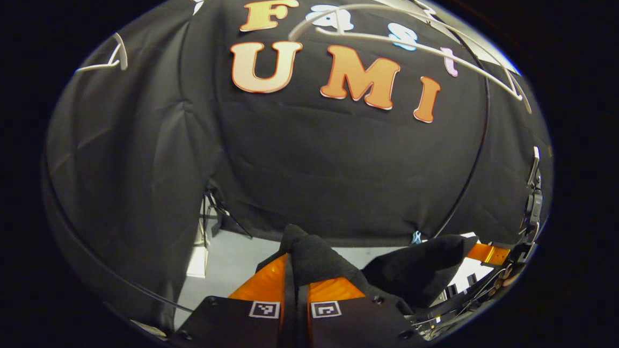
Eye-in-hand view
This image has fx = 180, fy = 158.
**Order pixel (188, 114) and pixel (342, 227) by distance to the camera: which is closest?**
Pixel (188, 114).

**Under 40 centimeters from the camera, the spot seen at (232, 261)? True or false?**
False.

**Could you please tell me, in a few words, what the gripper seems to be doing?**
Possibly handling black fabric

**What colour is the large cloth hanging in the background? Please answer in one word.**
Black

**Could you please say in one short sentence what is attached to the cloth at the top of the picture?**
They are decorative letters spelling "Fast UMI".

